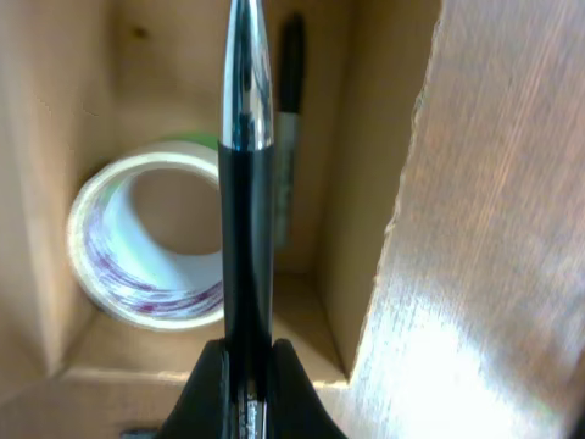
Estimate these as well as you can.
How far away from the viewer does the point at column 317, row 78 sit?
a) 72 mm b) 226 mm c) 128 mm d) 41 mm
b
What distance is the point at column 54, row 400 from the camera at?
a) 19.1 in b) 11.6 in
b
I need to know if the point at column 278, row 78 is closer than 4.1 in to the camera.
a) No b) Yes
a
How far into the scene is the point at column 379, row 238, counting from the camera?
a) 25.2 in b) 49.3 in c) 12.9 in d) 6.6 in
d
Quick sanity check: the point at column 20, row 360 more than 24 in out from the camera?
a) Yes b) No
b
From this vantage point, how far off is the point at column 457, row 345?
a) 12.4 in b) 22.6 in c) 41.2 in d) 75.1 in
a
